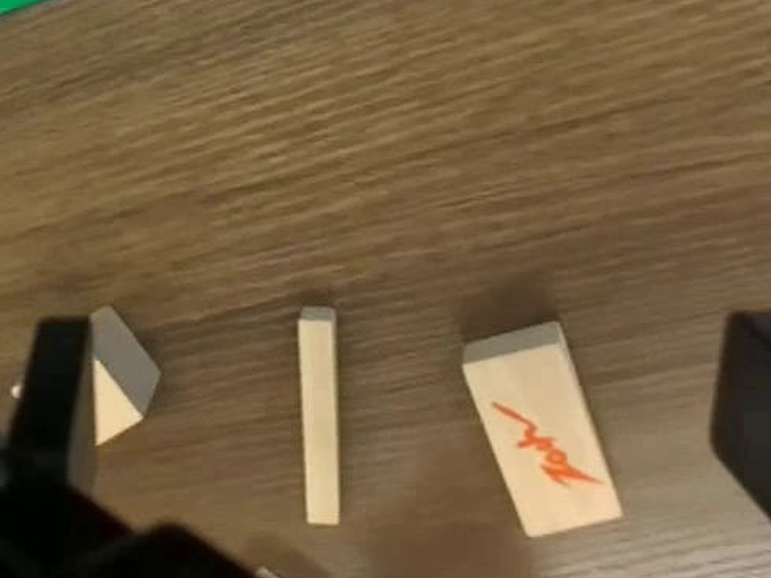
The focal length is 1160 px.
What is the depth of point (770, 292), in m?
0.321
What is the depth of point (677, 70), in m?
0.306
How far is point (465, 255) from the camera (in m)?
0.336
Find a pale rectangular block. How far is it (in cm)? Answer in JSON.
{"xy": [519, 369], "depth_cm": 32.7}
